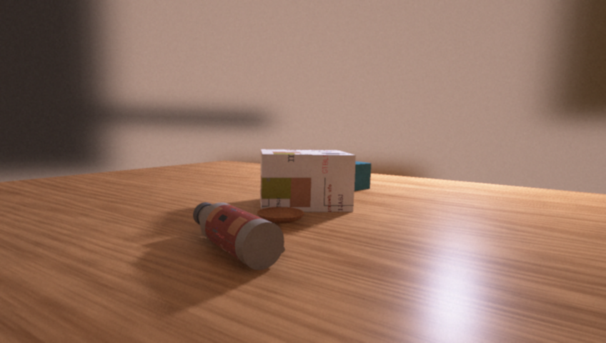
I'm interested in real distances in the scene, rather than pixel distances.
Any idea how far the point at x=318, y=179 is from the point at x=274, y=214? 9 cm
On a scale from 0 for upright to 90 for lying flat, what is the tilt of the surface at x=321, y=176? 0°
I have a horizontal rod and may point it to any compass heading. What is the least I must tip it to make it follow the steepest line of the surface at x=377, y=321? 0°
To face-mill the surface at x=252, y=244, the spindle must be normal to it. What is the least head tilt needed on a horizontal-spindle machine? 0°
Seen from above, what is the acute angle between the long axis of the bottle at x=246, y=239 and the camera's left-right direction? 52°
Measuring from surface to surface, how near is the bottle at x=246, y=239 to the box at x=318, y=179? 11 cm
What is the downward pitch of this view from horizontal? 7°
